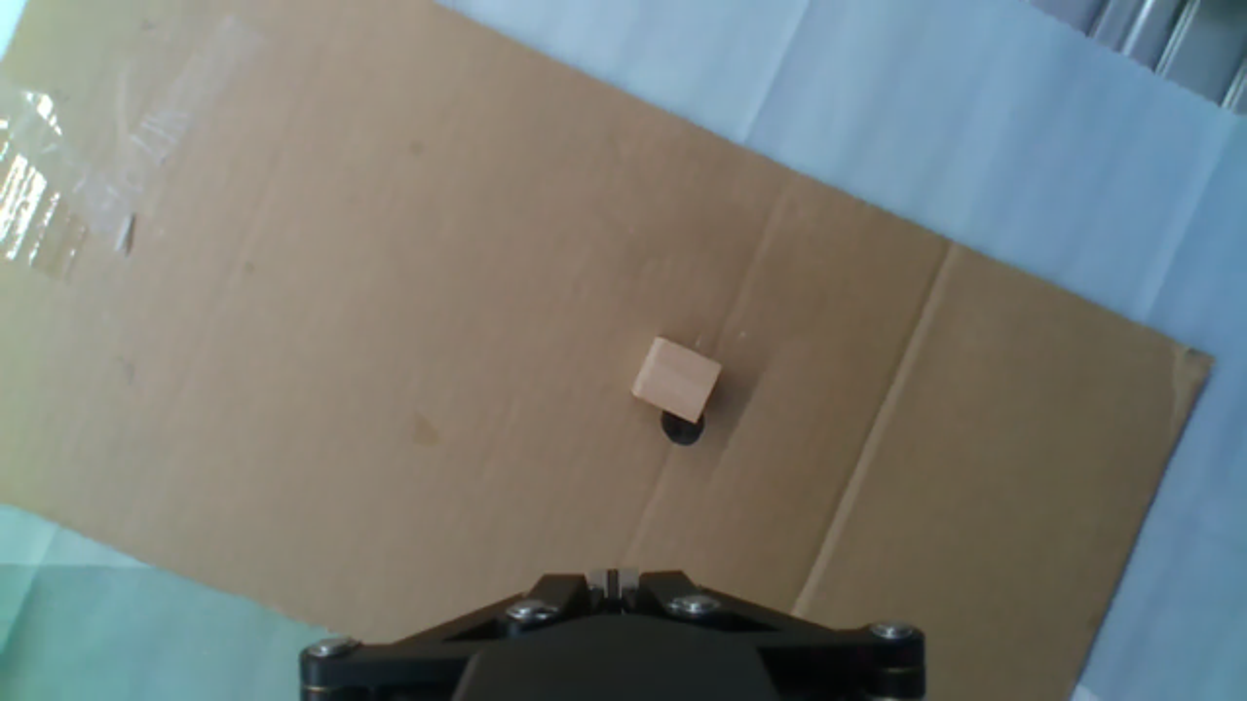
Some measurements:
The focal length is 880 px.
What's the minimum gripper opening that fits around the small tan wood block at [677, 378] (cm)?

3.2 centimetres

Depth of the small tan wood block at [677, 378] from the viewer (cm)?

39.1 centimetres

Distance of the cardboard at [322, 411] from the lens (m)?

0.408 metres

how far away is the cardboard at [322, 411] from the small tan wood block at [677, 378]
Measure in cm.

16.5 centimetres

